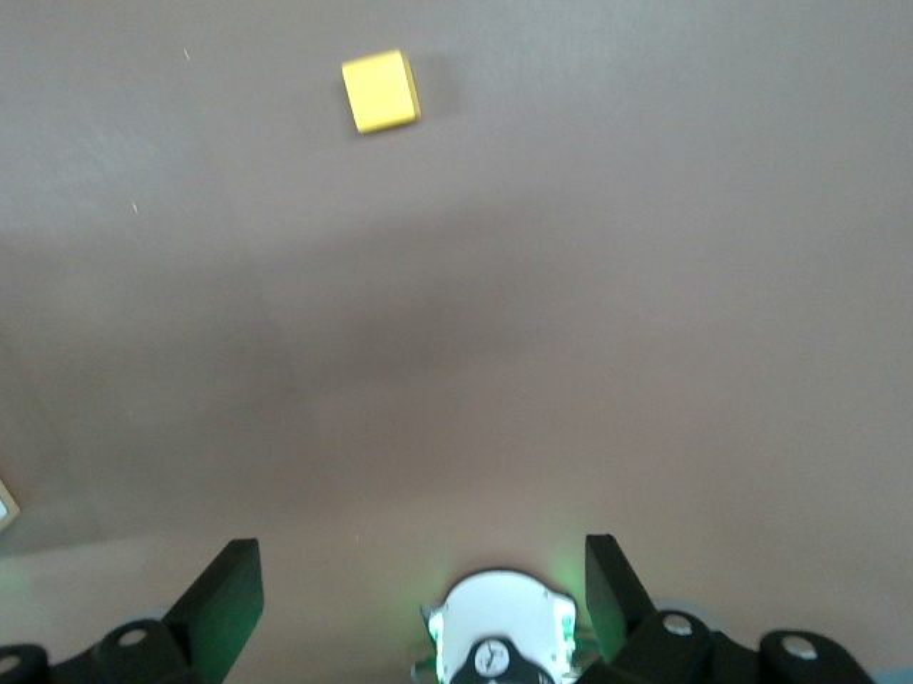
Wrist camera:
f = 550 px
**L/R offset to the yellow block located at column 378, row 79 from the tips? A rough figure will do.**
left 5 cm

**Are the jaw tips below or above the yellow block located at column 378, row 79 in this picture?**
below

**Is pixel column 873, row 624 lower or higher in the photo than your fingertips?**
lower

